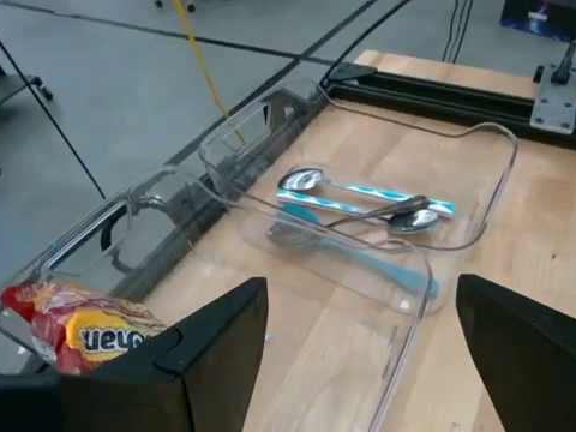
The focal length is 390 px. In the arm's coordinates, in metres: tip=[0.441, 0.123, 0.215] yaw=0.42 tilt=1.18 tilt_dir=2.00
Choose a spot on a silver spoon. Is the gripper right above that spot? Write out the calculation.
Silver spoon: pixel (303, 179)
Where the gripper would land: below the image
Error right in the image ≈ -0.042 m
Error up in the image ≈ 0.300 m
Image right, in the arm's axes = (cos(yaw), sin(yaw)) = (cos(0.42), sin(0.42)) = (0.913, 0.408)
Image up, in the arm's axes = (-sin(yaw), cos(yaw)) = (-0.408, 0.913)
Move = error right × image right + error up × image up = -0.042 × (0.913, 0.408) + 0.300 × (-0.408, 0.913) = (-0.161, 0.257) m
Target = tip + move = (0.441, 0.123) + (-0.161, 0.257) = (0.280, 0.380) m
Length of the move = √((-0.161)² + 0.257²) = 0.303 m
Lined up (within 0.02 m)? 0.303 ≥ 0.02, so no
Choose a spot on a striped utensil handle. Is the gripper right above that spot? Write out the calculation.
Striped utensil handle: pixel (444, 208)
Where the gripper would land: below the image
Error right in the image ≈ 0.111 m
Error up in the image ≈ 0.245 m
Image right, in the arm's axes = (cos(yaw), sin(yaw)) = (cos(0.42), sin(0.42)) = (0.913, 0.408)
Image up, in the arm's axes = (-sin(yaw), cos(yaw)) = (-0.408, 0.913)
Move = error right × image right + error up × image up = 0.111 × (0.913, 0.408) + 0.245 × (-0.408, 0.913) = (0.001, 0.269) m
Target = tip + move = (0.441, 0.123) + (0.001, 0.269) = (0.442, 0.392) m
Length of the move = √(0.001² + 0.269²) = 0.269 m
Lined up (within 0.02 m)? 0.269 ≥ 0.02, so no
